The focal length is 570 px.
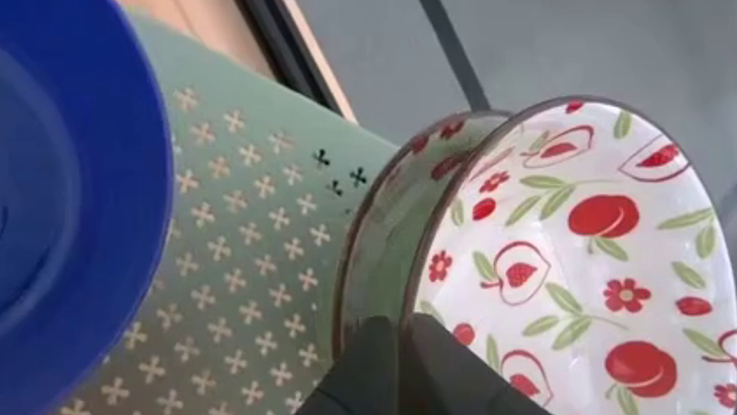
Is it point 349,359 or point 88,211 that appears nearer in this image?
point 349,359

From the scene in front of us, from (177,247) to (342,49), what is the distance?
1406mm

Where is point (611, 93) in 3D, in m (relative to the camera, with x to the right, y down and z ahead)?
(0.871, -0.406, 2.113)

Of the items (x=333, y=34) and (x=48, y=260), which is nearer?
(x=48, y=260)

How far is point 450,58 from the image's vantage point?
5.627 ft

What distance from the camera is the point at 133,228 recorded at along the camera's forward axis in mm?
126

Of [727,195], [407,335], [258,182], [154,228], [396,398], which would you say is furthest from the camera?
[727,195]

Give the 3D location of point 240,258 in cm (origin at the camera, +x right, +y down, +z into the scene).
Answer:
(-4.1, 1.6, 17.9)

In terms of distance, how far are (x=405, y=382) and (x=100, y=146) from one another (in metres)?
0.10

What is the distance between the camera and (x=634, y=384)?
0.16 metres

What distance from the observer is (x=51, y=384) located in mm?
111

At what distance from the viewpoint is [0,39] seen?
0.453ft

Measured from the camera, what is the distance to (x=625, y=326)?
16.3 cm

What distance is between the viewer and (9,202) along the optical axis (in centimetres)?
14.3

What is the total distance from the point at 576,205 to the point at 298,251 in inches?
3.45

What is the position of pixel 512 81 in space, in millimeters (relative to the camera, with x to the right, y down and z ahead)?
(450, -395, 1847)

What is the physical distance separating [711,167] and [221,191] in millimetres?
2653

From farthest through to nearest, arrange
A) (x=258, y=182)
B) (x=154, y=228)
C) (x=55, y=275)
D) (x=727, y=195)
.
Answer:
(x=727, y=195) > (x=258, y=182) > (x=55, y=275) > (x=154, y=228)

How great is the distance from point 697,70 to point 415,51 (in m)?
1.47

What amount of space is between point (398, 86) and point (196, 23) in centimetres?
127.8

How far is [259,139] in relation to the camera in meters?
0.19

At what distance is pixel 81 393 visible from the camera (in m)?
0.15
